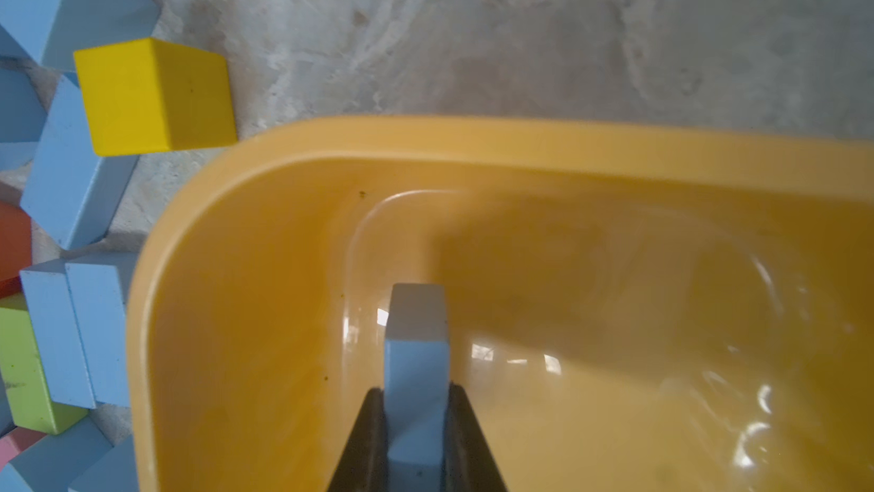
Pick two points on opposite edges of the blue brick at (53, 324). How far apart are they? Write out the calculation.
Actual span ≈ 6.3 cm
Edge pixels: (40, 263), (72, 405)
Span in the image = √((72 − 40)² + (405 − 263)²) = 146 px
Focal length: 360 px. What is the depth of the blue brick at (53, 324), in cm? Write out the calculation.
Depth = focal length × actual span ÷ span in the image = 360 × 6.3 ÷ 146 = 15.5 cm
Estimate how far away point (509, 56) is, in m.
0.104
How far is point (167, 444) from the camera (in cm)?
7.9
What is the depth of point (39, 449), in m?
0.167
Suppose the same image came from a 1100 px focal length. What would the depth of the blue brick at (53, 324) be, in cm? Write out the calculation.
Depth = focal length × actual span ÷ span in the image = 1100 × 6.3 ÷ 146 = 47.5 cm
